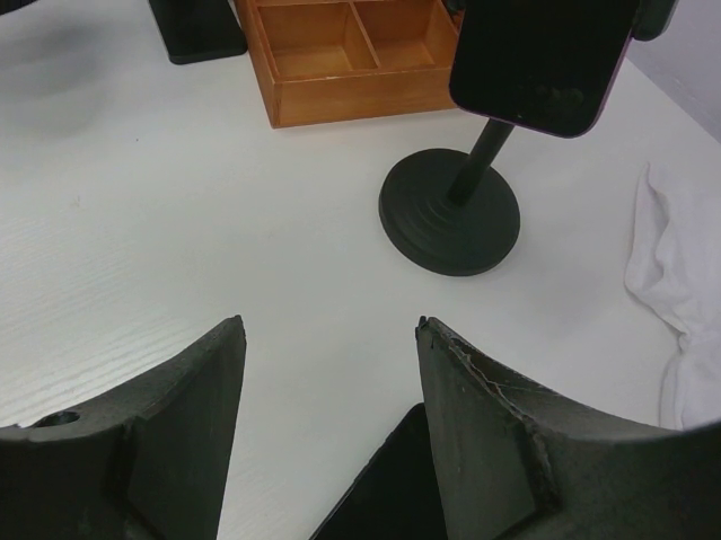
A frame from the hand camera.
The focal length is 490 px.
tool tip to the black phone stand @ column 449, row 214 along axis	0.183 meters
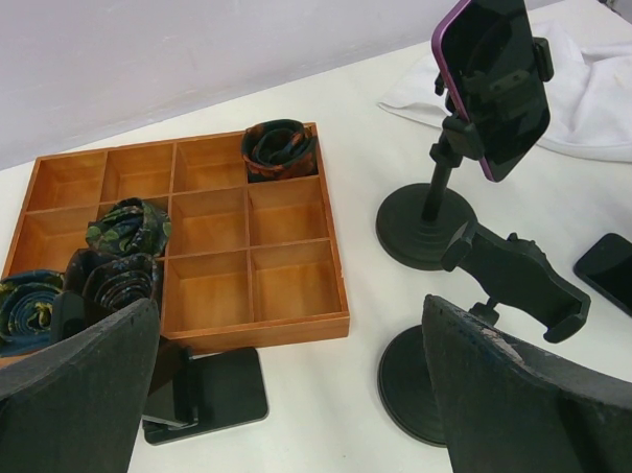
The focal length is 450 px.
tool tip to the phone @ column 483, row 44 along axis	0.199 meters
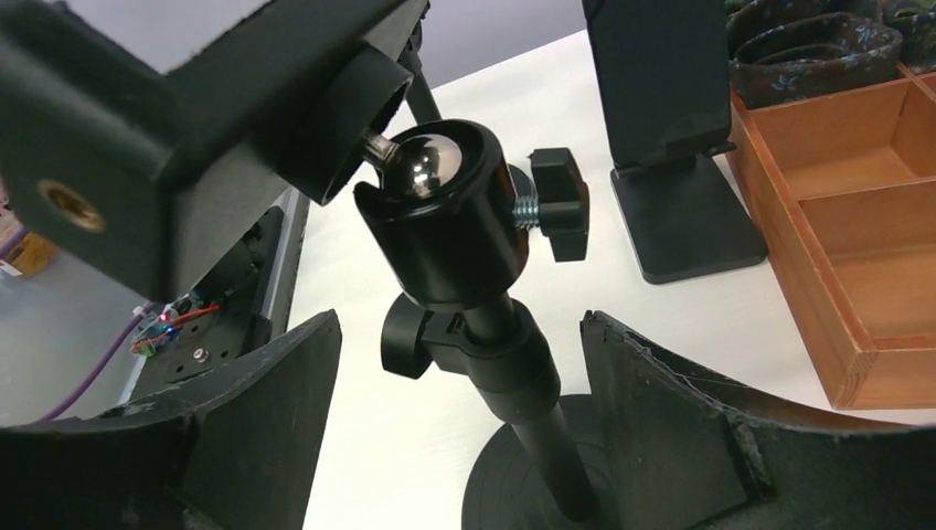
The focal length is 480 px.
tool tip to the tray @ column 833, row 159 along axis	0.163 meters
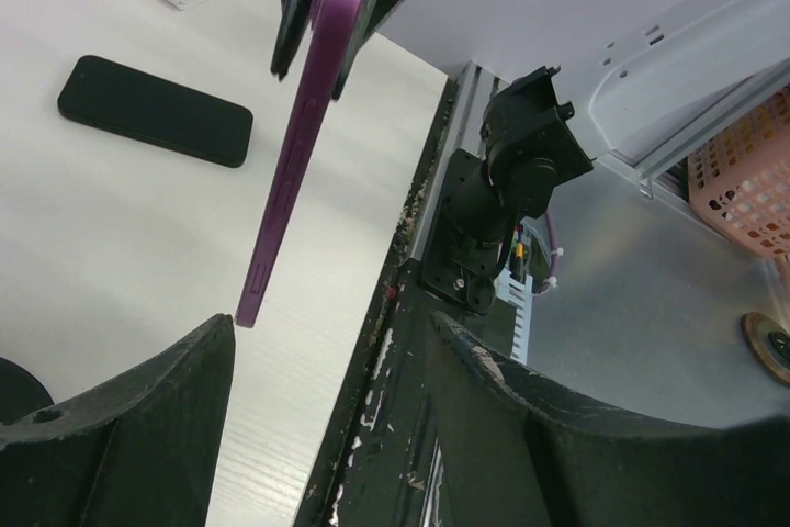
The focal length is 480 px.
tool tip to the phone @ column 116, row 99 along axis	0.265 meters
